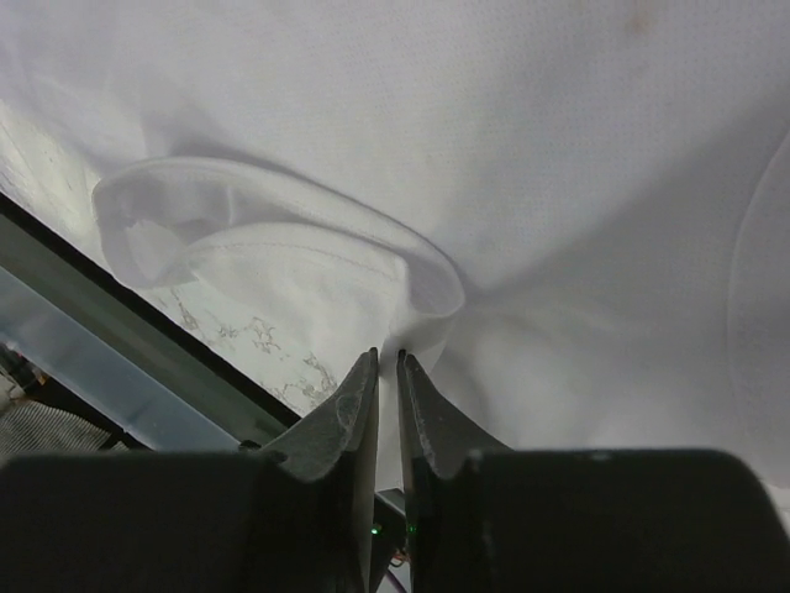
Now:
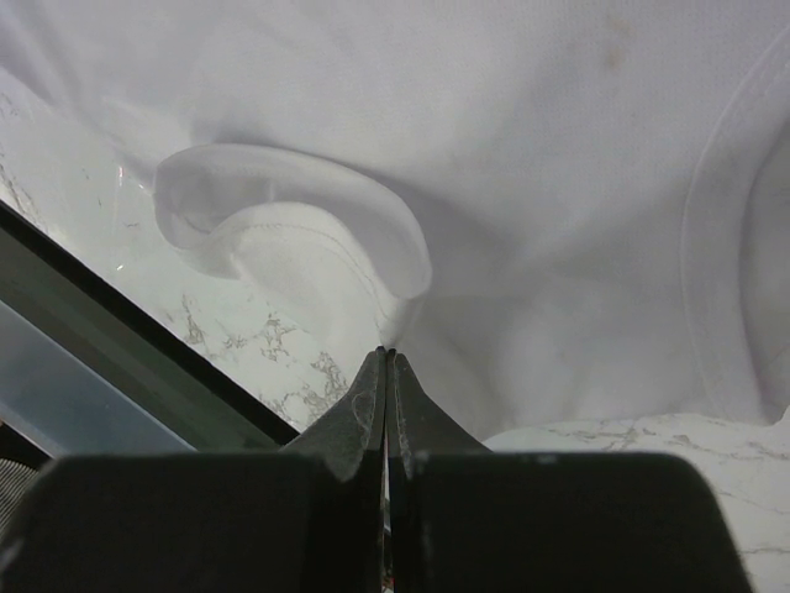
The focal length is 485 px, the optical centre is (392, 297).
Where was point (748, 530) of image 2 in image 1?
out of view
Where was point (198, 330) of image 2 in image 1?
[191, 317]
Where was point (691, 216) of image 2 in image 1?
[750, 242]
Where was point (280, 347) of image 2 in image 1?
[271, 341]
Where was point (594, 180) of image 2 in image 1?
[611, 189]
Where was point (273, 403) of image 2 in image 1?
[275, 391]
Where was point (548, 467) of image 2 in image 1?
on the gripper
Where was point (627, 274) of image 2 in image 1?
[656, 305]
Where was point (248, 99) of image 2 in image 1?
[181, 78]
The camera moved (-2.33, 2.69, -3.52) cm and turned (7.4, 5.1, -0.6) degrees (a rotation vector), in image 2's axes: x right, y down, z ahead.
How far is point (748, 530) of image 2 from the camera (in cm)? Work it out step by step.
Match in image 1: out of view, so can't triangulate
Depth by eye ≈ 21.4 cm
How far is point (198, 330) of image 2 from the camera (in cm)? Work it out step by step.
Match in image 1: (191, 317)
Lens distortion: small
Corrected for the turn = (191, 317) rotated by (-7.4, -5.1, 0.6) degrees = (134, 380)
Parallax in x = 134 - 198 = -64 px
Pixels from centre = 134 - 392 = -258 px
Depth = (focal length × move right - pixels from centre × move ahead) / parallax = (485 × (-2.33) - (-258) × (-3.52)) / (-64) = (-1130.05 - 908.16) / (-64) = -2038.21 / (-64) = 31.8 cm
